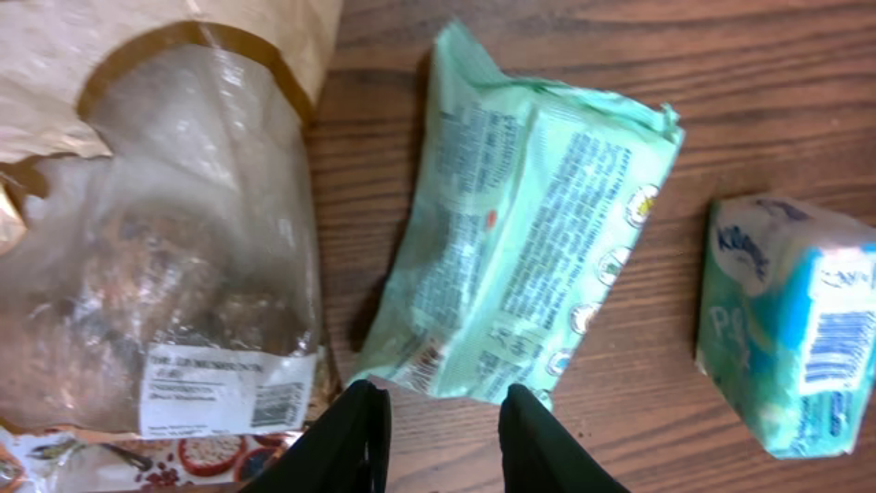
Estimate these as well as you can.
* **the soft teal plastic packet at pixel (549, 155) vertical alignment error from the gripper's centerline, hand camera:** 1.6 inches up
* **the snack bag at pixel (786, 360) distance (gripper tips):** 4.2 inches
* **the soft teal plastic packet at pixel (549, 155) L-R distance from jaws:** 1.2 inches right
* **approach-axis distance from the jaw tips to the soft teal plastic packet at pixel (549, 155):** 1.9 inches
